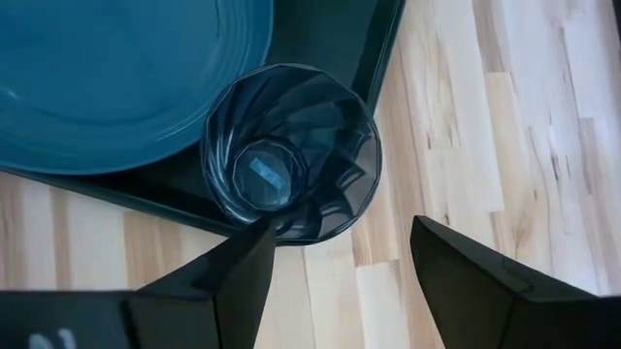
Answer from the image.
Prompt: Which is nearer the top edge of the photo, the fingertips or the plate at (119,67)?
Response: the plate at (119,67)

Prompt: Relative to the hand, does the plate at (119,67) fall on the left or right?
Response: left

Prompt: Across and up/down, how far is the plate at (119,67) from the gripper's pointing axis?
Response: 161mm left, 52mm up

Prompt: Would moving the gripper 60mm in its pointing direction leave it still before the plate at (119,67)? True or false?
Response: true

